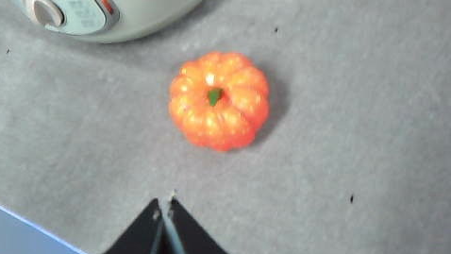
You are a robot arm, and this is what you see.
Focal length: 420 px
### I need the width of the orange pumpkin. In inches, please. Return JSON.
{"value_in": 3.0}

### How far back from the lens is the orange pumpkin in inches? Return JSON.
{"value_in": 12.8}

